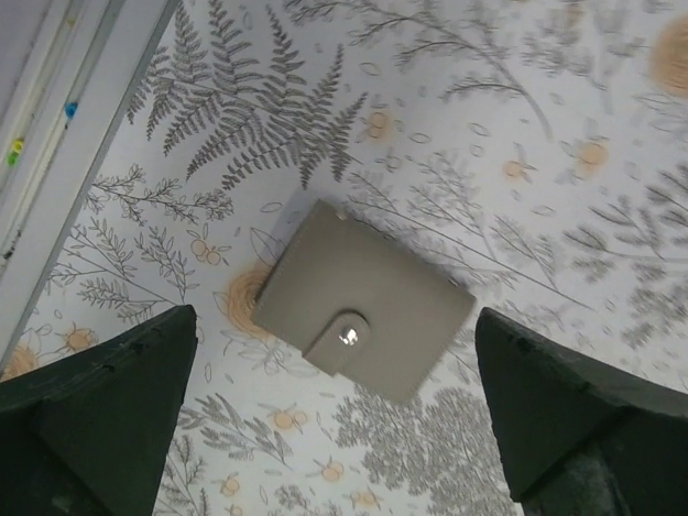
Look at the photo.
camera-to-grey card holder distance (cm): 26.4
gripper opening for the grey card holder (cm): 10.4
